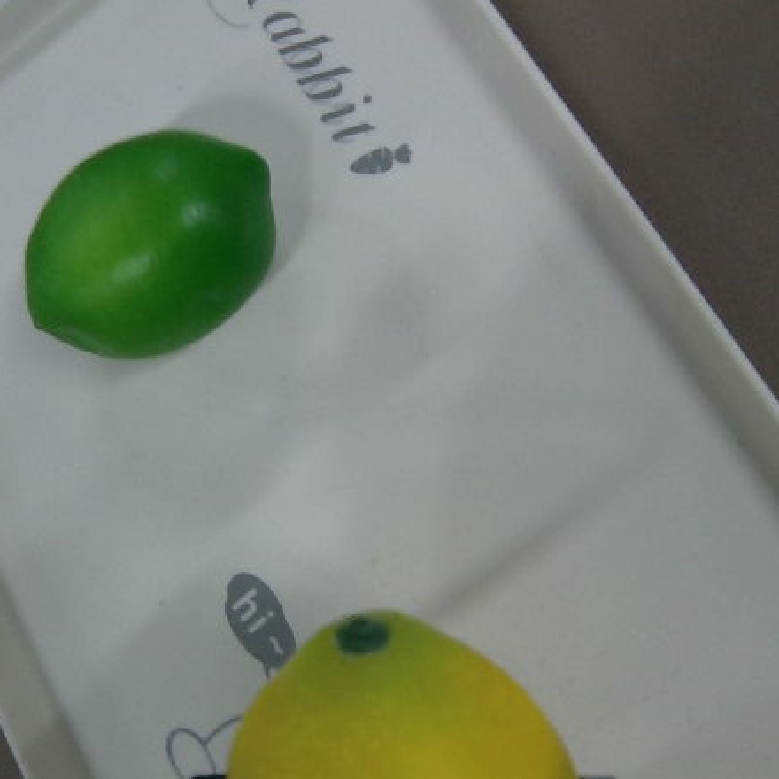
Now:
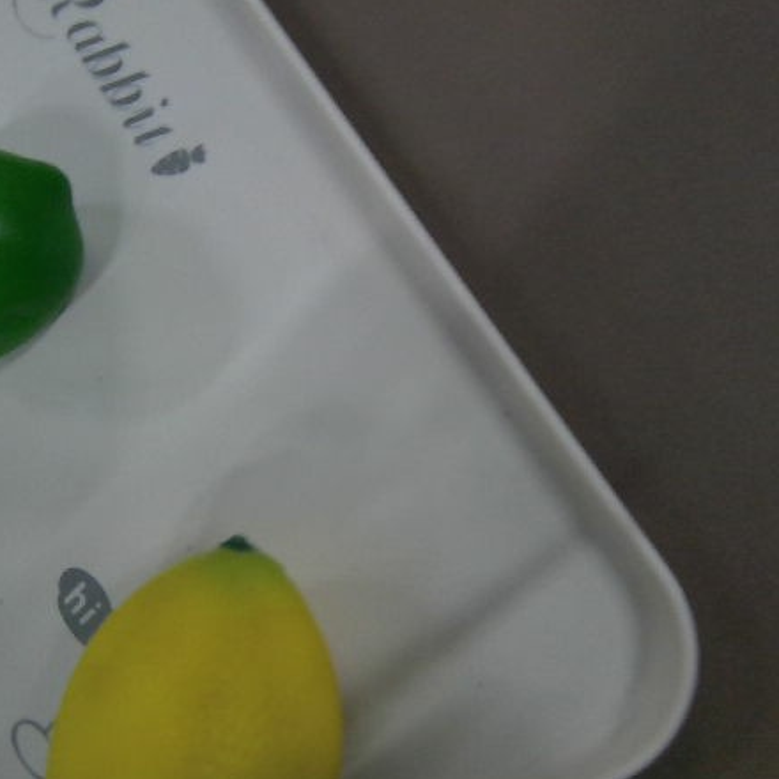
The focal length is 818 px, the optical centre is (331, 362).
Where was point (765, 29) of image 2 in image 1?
out of view
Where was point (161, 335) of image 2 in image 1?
[352, 335]
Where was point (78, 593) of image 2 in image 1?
[249, 600]
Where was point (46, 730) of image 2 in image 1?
[205, 741]
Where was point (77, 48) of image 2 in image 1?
[273, 39]
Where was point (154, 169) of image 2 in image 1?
[353, 166]
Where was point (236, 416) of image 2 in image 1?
[431, 424]
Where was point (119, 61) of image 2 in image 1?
[319, 54]
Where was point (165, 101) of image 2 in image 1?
[368, 98]
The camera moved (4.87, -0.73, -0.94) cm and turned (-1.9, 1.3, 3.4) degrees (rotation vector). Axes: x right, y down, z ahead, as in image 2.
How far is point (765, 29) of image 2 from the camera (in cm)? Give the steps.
In image 1: out of view, so can't triangulate
Depth: about 19.6 cm
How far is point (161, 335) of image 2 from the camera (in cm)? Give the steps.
In image 1: (352, 335)
Lens distortion: small
Without the rotation = (352, 335) rotated by (1.9, -1.3, -3.4) degrees = (331, 307)
Shift in x = 331 - 161 = 170 px
Pixels from centre = 331 - 331 = 0 px
Depth = (focal length * move right - pixels from centre * move ahead) / shift = (818 * 4.87 - 0 * (-0.94)) / 170 = (3983.66 - 0) / 170 = 3983.66 / 170 = 23.4 cm
